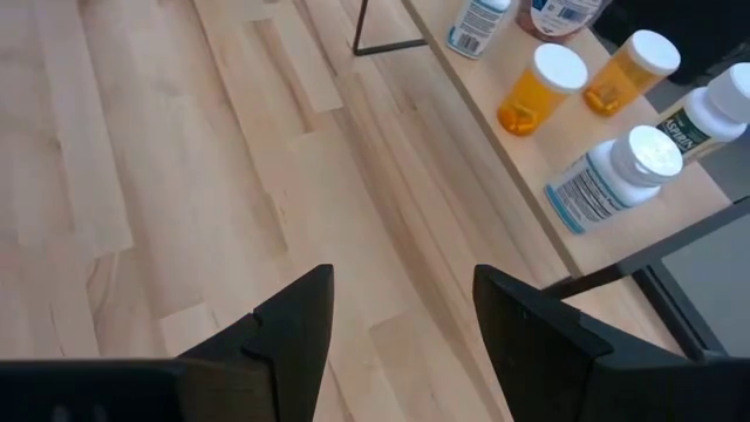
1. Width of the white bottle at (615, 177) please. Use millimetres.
47 millimetres.
